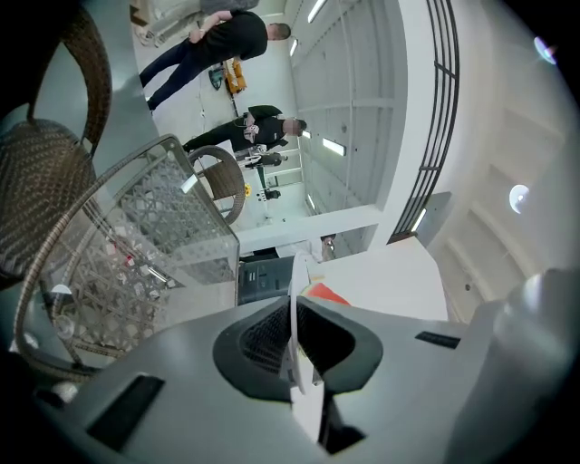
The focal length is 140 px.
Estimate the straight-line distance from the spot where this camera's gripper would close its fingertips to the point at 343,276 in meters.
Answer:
2.408

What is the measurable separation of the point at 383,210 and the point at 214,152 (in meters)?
2.116

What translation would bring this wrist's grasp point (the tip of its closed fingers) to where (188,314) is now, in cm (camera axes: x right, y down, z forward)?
(-28.7, 17.7, 17.7)

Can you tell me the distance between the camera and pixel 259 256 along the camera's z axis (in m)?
2.034

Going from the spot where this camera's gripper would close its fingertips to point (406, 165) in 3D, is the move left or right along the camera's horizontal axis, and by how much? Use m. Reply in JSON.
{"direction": "right", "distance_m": 1.382}

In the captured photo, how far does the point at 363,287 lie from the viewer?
203.5 centimetres

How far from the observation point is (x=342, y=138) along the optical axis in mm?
2660

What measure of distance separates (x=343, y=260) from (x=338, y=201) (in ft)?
6.984

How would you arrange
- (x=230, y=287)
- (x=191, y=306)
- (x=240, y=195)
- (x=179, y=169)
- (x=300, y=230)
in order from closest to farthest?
1. (x=191, y=306)
2. (x=179, y=169)
3. (x=230, y=287)
4. (x=240, y=195)
5. (x=300, y=230)

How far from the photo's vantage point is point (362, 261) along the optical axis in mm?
2346

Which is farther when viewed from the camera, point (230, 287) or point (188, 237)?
point (230, 287)

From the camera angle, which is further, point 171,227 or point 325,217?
point 325,217

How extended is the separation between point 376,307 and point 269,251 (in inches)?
75.61

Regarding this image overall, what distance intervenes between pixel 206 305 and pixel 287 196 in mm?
5505

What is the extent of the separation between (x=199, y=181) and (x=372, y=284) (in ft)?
8.530

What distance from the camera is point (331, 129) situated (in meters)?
2.978

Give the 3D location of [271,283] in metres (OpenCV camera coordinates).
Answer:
(-0.216, 0.575, 1.427)

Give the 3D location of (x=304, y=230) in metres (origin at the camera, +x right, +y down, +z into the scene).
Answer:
(0.179, 0.000, 1.778)

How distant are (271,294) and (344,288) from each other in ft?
4.393

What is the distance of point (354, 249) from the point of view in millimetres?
3487

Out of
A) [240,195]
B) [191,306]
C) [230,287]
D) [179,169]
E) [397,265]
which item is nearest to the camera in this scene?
[191,306]

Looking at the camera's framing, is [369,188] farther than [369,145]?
Yes

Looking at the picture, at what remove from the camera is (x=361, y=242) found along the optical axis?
2636 mm

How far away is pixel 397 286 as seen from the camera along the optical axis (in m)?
1.915

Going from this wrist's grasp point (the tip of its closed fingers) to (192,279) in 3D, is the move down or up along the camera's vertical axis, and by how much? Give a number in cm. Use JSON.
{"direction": "down", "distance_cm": 9.5}

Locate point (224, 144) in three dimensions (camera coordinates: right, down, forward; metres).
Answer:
(-0.759, -0.979, 1.309)

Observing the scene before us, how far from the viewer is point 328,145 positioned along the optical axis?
2.786 meters
